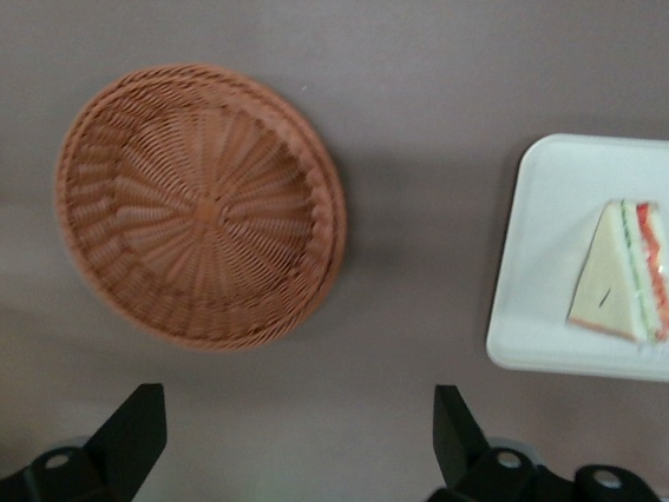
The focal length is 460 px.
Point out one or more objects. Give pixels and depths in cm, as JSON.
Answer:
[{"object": "pale triangular wedge", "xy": [625, 271], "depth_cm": 45.8}, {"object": "tray", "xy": [548, 251], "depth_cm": 48.5}]

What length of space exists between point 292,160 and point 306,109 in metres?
0.05

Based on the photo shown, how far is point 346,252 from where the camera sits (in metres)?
0.51

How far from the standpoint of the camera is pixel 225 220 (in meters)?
0.49

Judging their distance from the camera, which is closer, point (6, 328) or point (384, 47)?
point (384, 47)

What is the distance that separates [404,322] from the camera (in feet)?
1.74

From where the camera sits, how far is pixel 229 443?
60.8cm

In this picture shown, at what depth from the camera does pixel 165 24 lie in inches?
17.40

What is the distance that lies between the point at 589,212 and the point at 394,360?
268 millimetres

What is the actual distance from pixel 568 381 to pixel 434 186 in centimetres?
28.8

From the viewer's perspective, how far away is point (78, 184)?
0.46 metres

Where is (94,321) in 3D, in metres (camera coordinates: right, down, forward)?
(-0.293, 0.086, 0.560)

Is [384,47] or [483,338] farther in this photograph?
[483,338]

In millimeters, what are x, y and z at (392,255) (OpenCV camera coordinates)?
(63, 4, 503)

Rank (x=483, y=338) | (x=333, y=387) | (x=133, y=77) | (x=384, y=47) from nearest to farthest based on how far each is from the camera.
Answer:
(x=133, y=77) → (x=384, y=47) → (x=483, y=338) → (x=333, y=387)

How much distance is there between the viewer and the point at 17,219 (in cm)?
52.3

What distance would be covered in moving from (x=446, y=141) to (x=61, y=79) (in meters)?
0.40

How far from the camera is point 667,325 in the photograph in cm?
41.6
